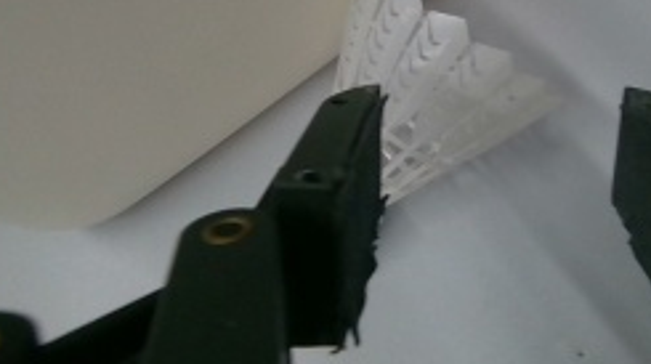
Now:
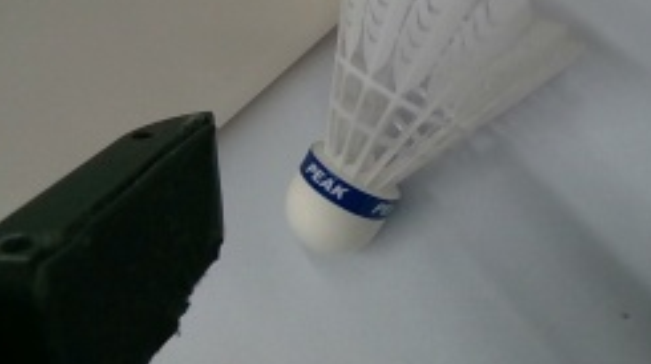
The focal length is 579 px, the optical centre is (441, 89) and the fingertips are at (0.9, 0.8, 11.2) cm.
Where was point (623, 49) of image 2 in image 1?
[601, 101]
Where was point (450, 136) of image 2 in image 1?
[433, 170]
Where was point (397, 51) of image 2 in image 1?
[388, 90]
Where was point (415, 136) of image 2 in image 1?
[402, 167]
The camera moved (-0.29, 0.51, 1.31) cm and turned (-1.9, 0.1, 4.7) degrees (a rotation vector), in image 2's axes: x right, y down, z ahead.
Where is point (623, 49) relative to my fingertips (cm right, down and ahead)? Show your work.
In image 1: (601, 101)
Lens distortion: small
Corrected for the turn = (601, 101) rotated by (1.9, -0.1, -4.7) degrees = (600, 69)
Parallax in x = 600 - 623 = -23 px
Pixels from centre = 600 - 441 = 159 px
Depth = (focal length × move right - pixels from centre × move ahead) / parallax = (579 × (-0.29) - 159 × 1.31) / (-23) = (-167.91 - 208.29) / (-23) = -376.2 / (-23) = 16.4 cm
Right of the camera = (x - centre x) × depth / focal length = (623 - 441) × 16.4 / 579 = 5.2 cm
Down from the camera = (y - centre y) × depth / focal length = (49 - 89) × 16.4 / 579 = -1.1 cm
Offset = (right, down, depth) - fingertips = (5.2, -1.1, 16.4) - (0.9, 0.8, 11.2) = (4.3, -1.9, 5.2) cm
Between the fingers? no
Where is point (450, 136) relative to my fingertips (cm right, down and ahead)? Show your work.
In image 1: (433, 170)
Lens distortion: small
Corrected for the turn = (433, 170) rotated by (1.9, -0.1, -4.7) degrees = (438, 151)
Parallax in y = 151 - 136 = 15 px
Pixels from centre = 151 - 89 = 62 px
Depth = (focal length × move down - pixels from centre × move ahead) / parallax = (579 × 0.51 - 62 × 1.31) / 15 = (295.29 - 81.22) / 15 = 214.07 / 15 = 14.3 cm
Right of the camera = (x - centre x) × depth / focal length = (450 - 441) × 14.3 / 579 = 0.2 cm
Down from the camera = (y - centre y) × depth / focal length = (136 - 89) × 14.3 / 579 = 1.2 cm
Offset = (right, down, depth) - fingertips = (0.2, 1.2, 14.3) - (0.9, 0.8, 11.2) = (-0.7, 0.4, 3.1) cm
Between the fingers? no
